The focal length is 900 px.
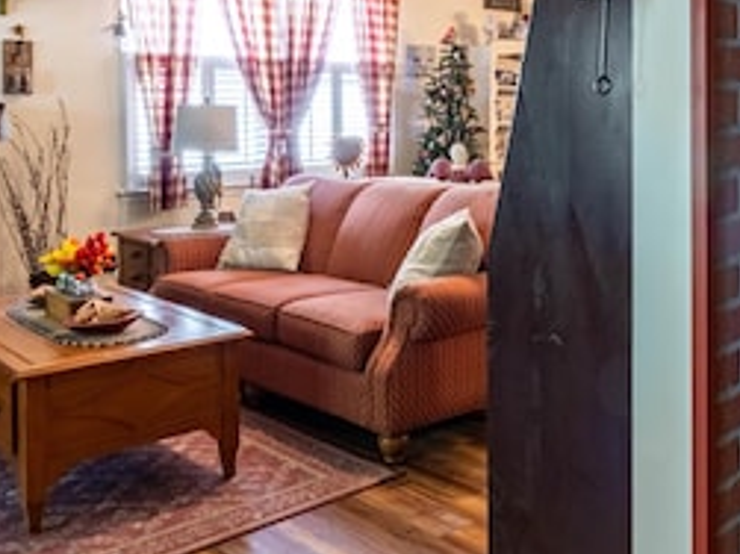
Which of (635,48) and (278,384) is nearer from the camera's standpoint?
(635,48)

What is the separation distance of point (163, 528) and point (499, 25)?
5.14 meters

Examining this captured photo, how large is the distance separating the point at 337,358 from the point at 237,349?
40 cm

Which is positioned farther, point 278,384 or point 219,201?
point 219,201

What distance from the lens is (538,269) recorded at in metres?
1.71

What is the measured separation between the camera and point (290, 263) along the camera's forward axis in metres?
4.40

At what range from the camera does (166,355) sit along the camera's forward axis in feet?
9.79

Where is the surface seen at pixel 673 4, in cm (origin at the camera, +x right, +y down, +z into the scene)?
(47, -42, 130)

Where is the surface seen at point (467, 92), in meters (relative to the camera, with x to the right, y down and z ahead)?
(0.73, -1.36, 6.45)

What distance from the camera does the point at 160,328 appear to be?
3196mm

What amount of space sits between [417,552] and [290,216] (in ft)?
7.37

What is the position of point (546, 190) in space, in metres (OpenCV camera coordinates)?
(0.34, -0.17, 1.67)

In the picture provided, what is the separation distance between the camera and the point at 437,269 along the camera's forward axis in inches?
131

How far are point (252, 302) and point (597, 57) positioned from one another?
8.19 ft

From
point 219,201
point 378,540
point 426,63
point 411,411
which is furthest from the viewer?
point 426,63

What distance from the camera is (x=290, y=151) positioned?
587 centimetres

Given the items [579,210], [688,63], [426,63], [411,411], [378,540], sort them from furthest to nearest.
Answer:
[426,63], [411,411], [378,540], [579,210], [688,63]

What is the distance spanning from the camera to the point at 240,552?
266cm

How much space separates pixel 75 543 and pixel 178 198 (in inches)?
118

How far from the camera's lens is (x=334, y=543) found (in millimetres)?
2667

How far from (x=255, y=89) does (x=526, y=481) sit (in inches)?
168

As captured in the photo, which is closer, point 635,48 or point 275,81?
point 635,48

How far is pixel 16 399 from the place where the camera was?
279cm
